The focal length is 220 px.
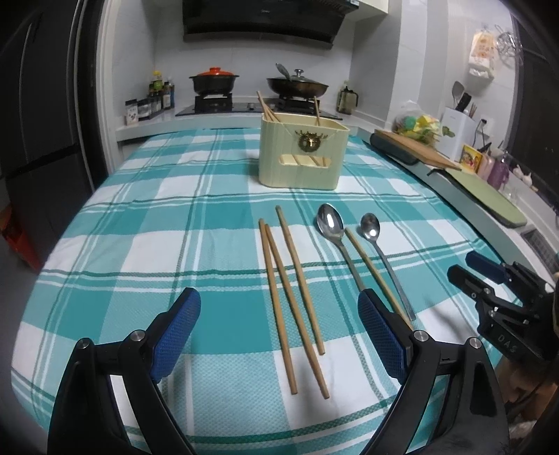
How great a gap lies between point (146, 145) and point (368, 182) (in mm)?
689

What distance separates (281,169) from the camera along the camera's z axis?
0.377 m

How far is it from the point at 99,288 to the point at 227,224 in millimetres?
198

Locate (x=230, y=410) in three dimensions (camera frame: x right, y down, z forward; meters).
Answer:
(-0.036, 0.135, 0.119)

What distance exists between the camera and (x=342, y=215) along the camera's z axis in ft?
1.135

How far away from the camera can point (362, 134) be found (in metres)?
0.790

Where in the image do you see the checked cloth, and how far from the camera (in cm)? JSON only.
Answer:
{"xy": [146, 224], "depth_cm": 28.3}

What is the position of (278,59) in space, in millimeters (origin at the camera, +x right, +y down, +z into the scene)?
(3, -1046, 1007)

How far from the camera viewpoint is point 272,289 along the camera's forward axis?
0.718 feet

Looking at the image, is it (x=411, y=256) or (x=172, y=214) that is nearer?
(x=411, y=256)

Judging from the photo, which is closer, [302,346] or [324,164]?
[302,346]

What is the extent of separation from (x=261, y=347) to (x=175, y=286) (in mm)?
111

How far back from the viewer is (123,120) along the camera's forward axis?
25.57 inches

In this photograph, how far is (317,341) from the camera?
0.175 meters

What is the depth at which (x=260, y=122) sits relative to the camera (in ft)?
2.427

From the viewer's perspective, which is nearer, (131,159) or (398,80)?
(131,159)

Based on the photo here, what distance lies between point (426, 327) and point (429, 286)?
0.070m

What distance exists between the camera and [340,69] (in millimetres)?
1086
